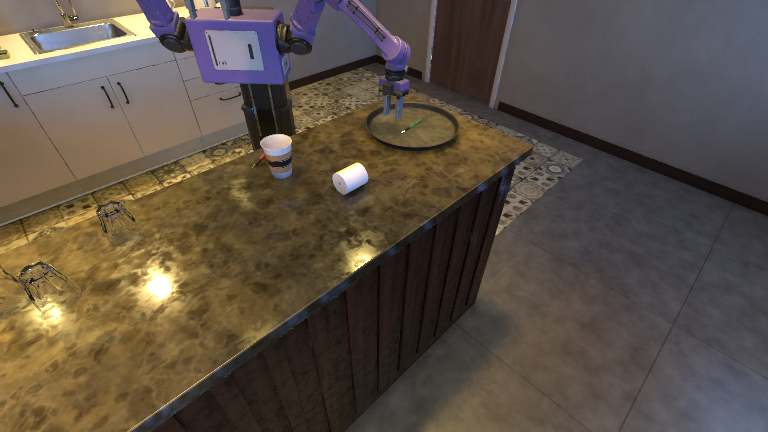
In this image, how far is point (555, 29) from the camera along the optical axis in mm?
2994

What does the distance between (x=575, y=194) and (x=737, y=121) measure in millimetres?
1073

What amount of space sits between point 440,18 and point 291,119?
2.534m

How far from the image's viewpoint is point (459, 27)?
11.801 feet

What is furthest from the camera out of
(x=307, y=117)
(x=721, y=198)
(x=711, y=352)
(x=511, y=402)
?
(x=307, y=117)

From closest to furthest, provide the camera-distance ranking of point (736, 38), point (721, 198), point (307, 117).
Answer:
point (736, 38) → point (721, 198) → point (307, 117)

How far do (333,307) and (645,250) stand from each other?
218.8cm

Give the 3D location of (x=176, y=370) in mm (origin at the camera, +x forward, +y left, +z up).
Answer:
(702, 389, -289)

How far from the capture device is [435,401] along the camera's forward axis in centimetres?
161.2

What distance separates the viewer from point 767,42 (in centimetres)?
220.3

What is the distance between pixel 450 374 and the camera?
170.2 centimetres

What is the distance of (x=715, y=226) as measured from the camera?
2.476 meters

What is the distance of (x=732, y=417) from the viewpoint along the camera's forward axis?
1583mm

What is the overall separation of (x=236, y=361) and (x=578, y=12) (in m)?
3.280

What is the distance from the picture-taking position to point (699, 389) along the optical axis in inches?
65.72

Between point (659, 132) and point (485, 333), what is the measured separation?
2.184m

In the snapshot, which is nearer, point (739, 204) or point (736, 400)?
point (736, 400)

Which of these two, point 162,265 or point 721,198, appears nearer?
point 162,265

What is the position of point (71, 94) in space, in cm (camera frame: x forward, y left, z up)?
(224.9, 187.3, 72.8)

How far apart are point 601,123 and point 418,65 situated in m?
2.000

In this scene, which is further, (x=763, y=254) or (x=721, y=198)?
(x=721, y=198)

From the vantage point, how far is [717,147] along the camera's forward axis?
102.22 inches

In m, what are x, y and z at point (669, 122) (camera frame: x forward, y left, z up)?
(2.730, -2.078, 0.681)
